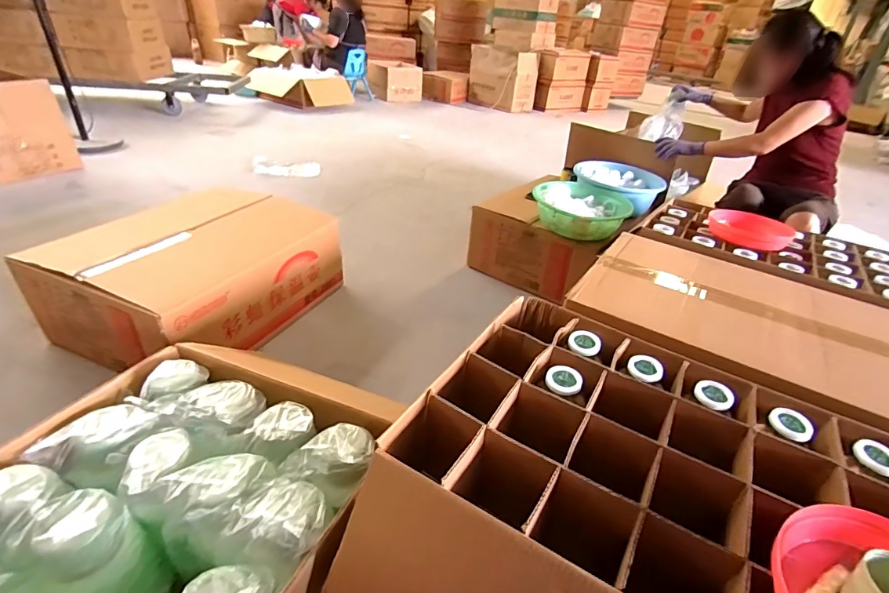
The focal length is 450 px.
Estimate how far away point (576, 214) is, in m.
1.701
